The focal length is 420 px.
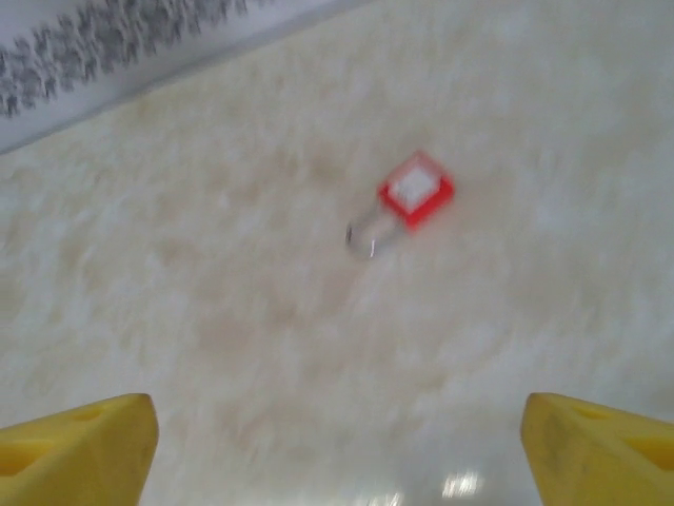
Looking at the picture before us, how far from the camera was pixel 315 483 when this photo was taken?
0.26 metres

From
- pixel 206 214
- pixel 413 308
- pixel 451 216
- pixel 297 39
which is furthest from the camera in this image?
pixel 297 39

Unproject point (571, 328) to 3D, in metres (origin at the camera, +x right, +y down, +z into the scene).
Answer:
(0.143, 0.043, 0.251)

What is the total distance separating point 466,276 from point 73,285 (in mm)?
372

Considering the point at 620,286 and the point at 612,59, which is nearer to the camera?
the point at 620,286

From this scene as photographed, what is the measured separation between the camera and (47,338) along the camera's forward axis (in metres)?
0.39

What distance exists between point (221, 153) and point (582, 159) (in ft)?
1.05

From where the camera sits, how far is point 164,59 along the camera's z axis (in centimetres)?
49.0

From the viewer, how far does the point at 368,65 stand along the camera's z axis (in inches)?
16.02

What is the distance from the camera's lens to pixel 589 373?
237 millimetres

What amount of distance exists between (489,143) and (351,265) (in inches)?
5.70

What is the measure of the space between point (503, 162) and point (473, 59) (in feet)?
0.39

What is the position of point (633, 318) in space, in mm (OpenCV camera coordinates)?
(175, 36, 242)

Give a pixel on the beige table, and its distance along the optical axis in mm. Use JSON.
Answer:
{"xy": [211, 317], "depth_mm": 338}

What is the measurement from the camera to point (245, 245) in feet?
1.18

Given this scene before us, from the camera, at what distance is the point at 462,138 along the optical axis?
13.17 inches

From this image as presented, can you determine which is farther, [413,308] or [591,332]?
[413,308]

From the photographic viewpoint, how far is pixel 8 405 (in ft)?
1.20
